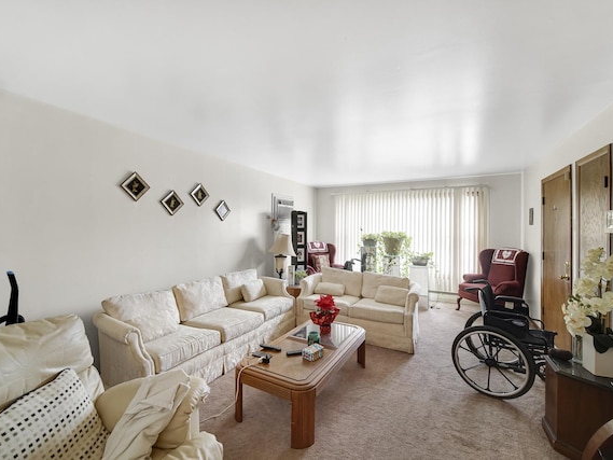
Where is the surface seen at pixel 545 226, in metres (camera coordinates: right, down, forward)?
(3.22, -0.04, 3.71)

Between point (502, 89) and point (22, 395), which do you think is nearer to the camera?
point (22, 395)

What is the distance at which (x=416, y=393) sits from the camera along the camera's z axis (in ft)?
7.98

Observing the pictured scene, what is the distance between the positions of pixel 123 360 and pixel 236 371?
0.94 m

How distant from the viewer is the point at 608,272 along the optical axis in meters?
1.69

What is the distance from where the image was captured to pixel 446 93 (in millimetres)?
2051

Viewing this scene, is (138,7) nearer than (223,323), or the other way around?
(138,7)

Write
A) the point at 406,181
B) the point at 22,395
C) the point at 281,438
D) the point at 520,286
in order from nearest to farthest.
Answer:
the point at 22,395, the point at 281,438, the point at 520,286, the point at 406,181

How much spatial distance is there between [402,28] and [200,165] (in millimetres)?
3021

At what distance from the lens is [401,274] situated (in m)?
5.79

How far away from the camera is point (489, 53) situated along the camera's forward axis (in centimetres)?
159

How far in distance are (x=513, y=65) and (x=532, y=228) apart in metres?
3.60

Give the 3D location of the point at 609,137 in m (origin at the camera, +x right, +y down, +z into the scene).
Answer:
(2.51, -0.77, 2.29)

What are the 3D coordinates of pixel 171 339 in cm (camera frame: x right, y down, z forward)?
(-122, 100, 247)

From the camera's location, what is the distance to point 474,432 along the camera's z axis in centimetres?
197

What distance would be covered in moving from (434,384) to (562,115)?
2738mm

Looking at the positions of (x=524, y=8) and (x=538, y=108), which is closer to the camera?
(x=524, y=8)

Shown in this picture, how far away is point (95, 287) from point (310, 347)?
211 cm

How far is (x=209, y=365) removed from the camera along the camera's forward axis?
2.60 metres

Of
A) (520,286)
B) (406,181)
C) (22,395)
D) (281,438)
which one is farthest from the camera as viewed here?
(406,181)

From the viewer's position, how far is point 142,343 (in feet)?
7.36

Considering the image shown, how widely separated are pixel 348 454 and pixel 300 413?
0.39 metres

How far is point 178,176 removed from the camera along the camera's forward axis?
11.2ft
